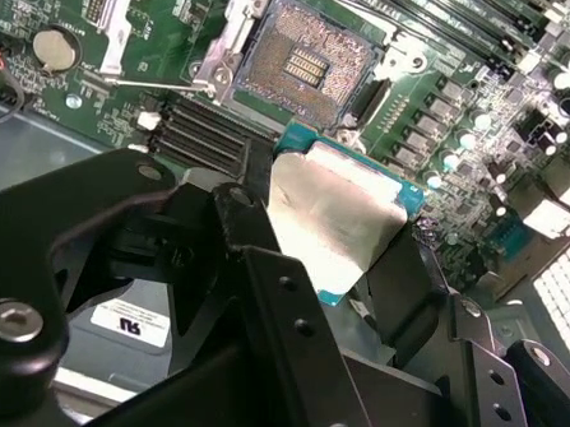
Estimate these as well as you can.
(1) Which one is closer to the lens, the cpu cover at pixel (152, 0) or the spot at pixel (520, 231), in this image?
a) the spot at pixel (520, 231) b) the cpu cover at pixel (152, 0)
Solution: b
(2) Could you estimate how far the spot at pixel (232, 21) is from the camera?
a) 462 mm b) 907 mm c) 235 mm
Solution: c
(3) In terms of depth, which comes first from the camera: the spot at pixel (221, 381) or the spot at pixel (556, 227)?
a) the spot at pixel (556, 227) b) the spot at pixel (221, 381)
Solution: b
